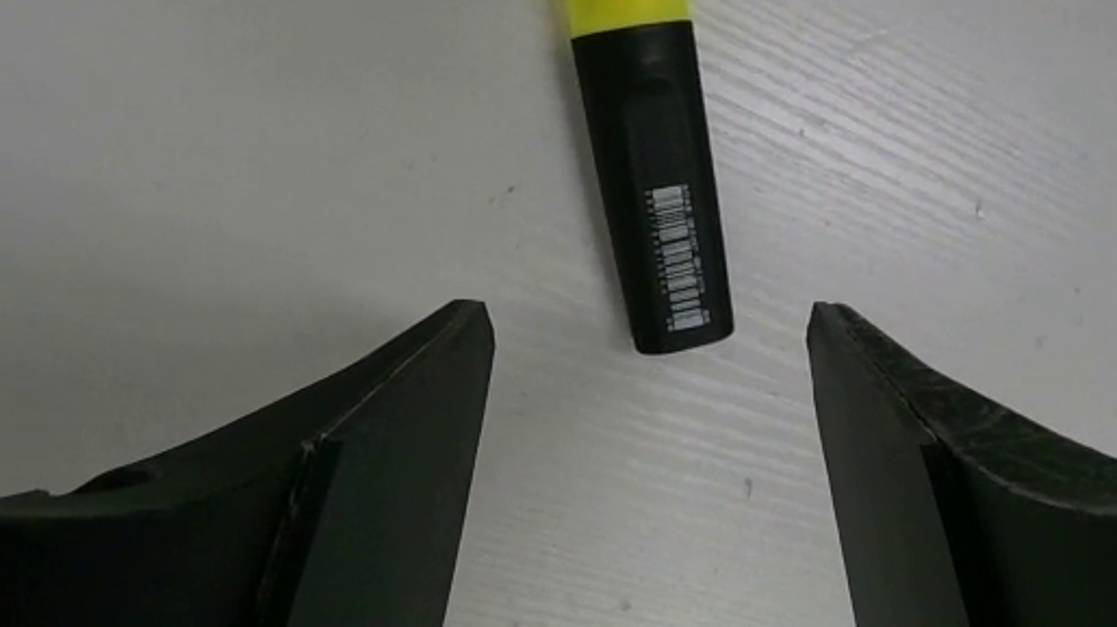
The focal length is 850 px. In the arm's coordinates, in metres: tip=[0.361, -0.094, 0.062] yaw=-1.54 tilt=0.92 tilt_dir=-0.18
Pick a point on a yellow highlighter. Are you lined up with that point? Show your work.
Yellow highlighter: pixel (643, 139)
Spot straight below the gripper: (597, 298)
Gap right in the image ≈ 0.008 m
Gap up in the image ≈ 0.036 m
Image right, in the arm's axes = (cos(yaw), sin(yaw)) = (cos(-1.54), sin(-1.54)) = (0.031, -1.000)
Image up, in the arm's axes = (-sin(yaw), cos(yaw)) = (1.000, 0.031)
Move = gap right * image right + gap up * image up = 0.008 * (0.031, -1.000) + 0.036 * (1.000, 0.031) = (0.036, -0.007) m
Goal = tip + move = (0.361, -0.094) + (0.036, -0.007) = (0.397, -0.101) m
Distance to move = sqrt(0.036^2 + (-0.007)^2) = 0.037 m
Lined up (within 0.02 m)? 0.037 >= 0.02, so no
